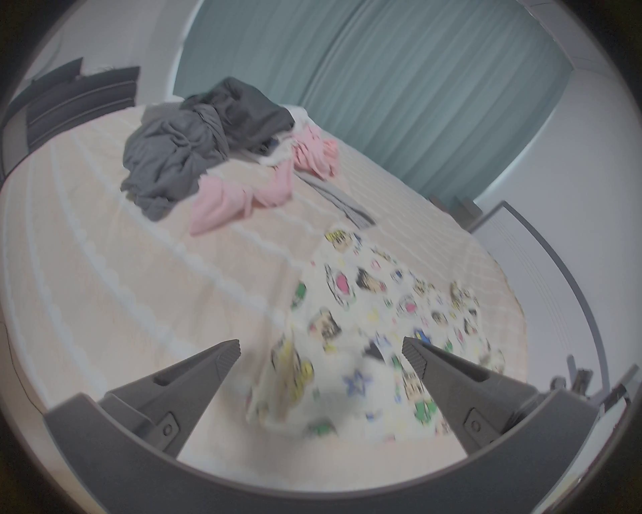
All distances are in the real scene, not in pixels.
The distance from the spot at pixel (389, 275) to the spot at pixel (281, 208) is 9.0 in.
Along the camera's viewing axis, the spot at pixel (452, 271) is 19.9 in out.
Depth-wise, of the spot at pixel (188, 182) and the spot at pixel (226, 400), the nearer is the spot at pixel (226, 400).
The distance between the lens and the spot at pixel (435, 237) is 25.6 in.
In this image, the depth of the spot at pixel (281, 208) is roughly 11.3 in.
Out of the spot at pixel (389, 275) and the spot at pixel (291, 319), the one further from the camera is the spot at pixel (389, 275).
